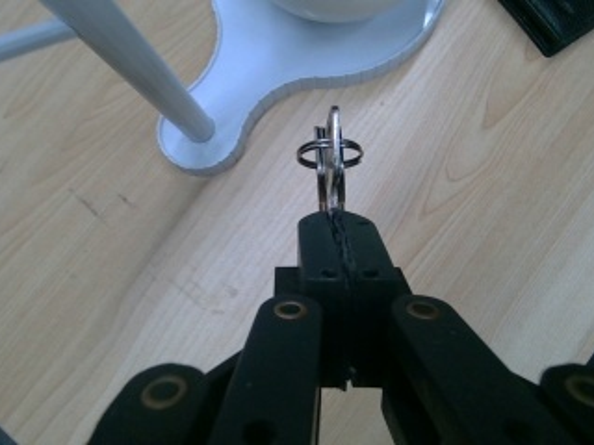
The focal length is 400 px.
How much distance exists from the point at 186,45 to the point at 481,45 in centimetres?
20.7

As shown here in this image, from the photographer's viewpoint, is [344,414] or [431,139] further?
[431,139]

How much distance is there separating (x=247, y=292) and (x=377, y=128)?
0.454ft

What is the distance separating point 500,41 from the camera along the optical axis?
0.273 metres

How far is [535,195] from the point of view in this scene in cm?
25.6

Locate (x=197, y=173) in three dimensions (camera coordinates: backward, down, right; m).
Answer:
(-0.268, -0.033, -0.066)

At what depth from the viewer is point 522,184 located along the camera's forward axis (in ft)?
0.845

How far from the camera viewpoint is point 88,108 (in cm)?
29.0

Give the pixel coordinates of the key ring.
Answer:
(329, 162)

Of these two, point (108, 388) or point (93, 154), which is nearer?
point (108, 388)

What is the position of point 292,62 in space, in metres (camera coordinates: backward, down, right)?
(-0.270, -0.108, -0.003)

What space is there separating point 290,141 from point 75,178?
0.509ft

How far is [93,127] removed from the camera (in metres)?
0.287

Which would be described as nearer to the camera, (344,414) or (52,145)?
(344,414)

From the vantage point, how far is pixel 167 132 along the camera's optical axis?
0.881ft

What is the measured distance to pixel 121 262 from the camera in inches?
10.66

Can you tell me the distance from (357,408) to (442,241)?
116 millimetres

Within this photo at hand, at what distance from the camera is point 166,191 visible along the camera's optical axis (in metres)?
0.276
